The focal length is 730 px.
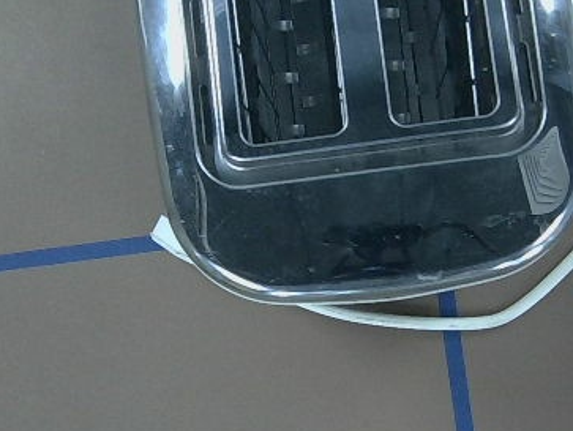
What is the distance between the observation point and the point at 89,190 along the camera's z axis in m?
0.456

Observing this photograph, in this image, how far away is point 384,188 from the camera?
9.84 inches

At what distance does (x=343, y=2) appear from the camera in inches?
10.26

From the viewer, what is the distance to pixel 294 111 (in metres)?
0.357

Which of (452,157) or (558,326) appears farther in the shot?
(558,326)

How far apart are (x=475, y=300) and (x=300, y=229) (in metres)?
0.204

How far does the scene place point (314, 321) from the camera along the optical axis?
17.00 inches

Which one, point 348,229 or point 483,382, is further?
point 483,382

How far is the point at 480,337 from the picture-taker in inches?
16.52

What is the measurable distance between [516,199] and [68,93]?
0.313m

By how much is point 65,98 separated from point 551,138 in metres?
0.317

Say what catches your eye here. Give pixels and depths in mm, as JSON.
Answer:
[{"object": "silver toaster", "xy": [354, 67], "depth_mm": 257}]

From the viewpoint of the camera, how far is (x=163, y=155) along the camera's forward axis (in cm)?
26.2

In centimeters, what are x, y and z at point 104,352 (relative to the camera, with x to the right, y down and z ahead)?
(-10.9, 8.3, 44.4)

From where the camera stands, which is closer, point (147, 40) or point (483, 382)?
point (147, 40)

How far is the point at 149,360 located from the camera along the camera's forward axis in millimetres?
440

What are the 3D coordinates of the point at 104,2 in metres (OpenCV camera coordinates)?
(-0.113, -0.133, 0.468)

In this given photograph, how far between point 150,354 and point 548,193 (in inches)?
10.81
